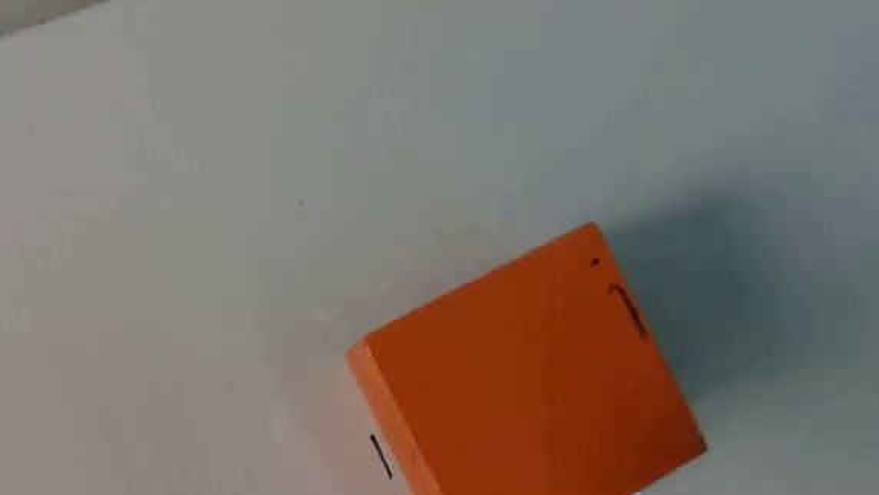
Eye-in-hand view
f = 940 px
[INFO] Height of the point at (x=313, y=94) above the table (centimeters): 0.0
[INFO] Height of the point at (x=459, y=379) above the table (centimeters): 5.5
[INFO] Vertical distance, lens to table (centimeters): 22.9
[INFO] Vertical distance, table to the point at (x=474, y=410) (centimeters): 5.6
